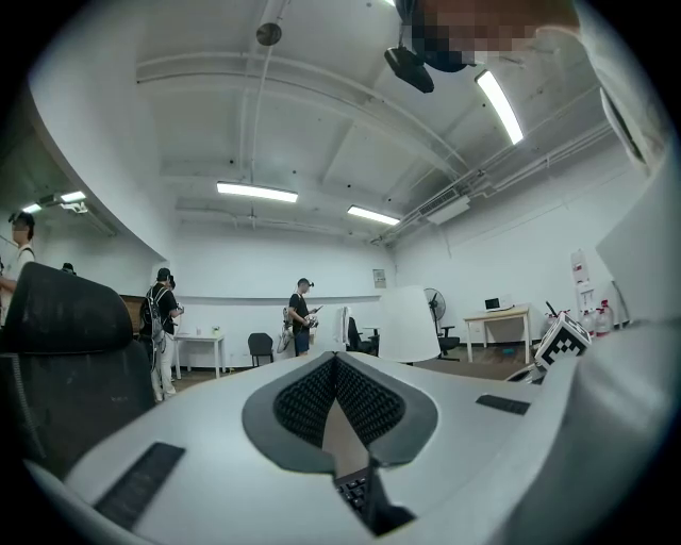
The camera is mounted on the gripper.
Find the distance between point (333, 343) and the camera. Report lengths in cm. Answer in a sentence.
Relative to the camera, point (333, 343) sits at a depth of 382.7 centimeters.

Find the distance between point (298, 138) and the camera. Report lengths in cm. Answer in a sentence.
Relative to the camera, point (298, 138) sits at a depth of 199.4 centimeters.

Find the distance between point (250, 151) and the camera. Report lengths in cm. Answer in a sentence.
Relative to the camera, point (250, 151) sits at a depth of 201.6 centimeters.

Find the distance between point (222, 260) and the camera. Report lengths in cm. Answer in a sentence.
Relative to the camera, point (222, 260) sits at a depth of 308.9 centimeters.

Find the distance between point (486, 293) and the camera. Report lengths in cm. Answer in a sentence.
Relative to the camera, point (486, 293) sits at a depth of 270.4 centimeters.

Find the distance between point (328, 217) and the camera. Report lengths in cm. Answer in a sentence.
Relative to the camera, point (328, 217) sits at a depth of 391.3 centimeters.

